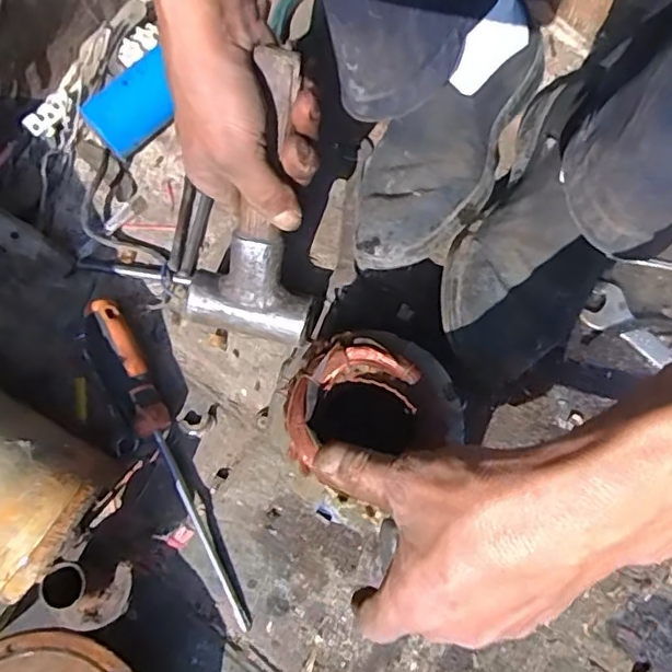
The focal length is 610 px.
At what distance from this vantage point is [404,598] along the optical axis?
0.256 metres

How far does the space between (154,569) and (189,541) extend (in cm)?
3.3

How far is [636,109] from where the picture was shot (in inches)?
11.17

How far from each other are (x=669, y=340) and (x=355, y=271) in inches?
9.31

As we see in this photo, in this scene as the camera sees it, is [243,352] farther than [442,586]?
Yes

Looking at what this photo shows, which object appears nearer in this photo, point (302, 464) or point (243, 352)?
point (302, 464)

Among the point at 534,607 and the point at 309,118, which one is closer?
the point at 534,607

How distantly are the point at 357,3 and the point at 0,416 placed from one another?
296 millimetres

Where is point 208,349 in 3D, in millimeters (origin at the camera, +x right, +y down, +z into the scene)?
(-98, 10, 468)

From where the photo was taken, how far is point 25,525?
1.116 feet

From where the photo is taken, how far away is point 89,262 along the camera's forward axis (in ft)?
1.622

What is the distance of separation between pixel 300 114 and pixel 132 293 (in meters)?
0.218

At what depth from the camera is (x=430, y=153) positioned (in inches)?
16.46

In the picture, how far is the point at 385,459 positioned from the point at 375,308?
19.1 cm

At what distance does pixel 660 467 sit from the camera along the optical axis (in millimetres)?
207

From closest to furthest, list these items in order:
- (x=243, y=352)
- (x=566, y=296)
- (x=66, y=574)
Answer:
(x=66, y=574)
(x=566, y=296)
(x=243, y=352)

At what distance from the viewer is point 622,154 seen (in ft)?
0.958

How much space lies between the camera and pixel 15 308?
1.615 feet

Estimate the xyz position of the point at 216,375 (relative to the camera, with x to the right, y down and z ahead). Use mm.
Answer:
(-91, 30, 465)

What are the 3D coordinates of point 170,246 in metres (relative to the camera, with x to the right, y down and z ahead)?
(-0.136, -0.073, 0.500)

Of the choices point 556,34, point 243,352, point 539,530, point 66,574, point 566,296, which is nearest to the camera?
point 539,530

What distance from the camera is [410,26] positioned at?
324 millimetres

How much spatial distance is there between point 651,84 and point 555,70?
0.295 meters
